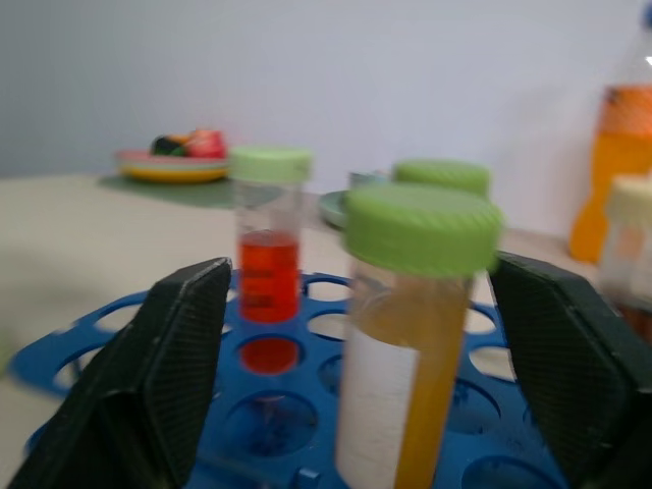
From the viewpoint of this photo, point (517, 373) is 3.4 inches away.
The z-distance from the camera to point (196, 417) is 2.9 inches.
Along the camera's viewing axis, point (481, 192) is 5.2 inches out.
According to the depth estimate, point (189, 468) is 2.8 inches from the camera.
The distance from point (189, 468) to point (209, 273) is 1.4 inches.
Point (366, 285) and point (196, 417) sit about 1.7 inches from each other.
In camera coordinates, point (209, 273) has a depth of 3.3 inches.
